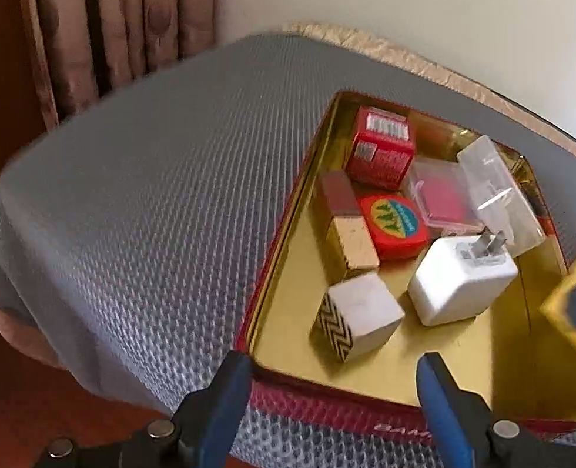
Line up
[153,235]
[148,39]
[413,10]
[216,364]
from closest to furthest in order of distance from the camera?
[216,364], [153,235], [413,10], [148,39]

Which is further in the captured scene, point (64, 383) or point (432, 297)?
point (64, 383)

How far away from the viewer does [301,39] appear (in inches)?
19.98

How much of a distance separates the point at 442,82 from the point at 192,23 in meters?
0.55

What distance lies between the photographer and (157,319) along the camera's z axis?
0.653 ft

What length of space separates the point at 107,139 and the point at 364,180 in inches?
9.44

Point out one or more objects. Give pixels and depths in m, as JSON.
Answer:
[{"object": "red round tin", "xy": [395, 226], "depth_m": 0.233}, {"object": "red box", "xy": [381, 146], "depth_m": 0.251}, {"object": "white plug charger", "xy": [460, 278], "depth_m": 0.174}, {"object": "brown-and-gold bar", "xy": [348, 226], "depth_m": 0.224}]

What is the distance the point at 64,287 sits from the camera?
0.23 metres

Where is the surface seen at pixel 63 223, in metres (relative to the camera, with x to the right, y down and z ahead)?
(-0.174, -0.011, 0.241)

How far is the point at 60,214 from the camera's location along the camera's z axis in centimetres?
24.5

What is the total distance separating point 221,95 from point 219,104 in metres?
0.02

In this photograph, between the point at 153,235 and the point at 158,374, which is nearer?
the point at 158,374

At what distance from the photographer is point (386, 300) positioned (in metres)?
0.18

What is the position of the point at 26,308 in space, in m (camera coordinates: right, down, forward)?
(-0.329, 0.084, 0.355)

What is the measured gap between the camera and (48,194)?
25.8cm

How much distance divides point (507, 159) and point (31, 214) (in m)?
0.41

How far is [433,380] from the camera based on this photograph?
0.09 metres

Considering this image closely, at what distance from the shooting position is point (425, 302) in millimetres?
200
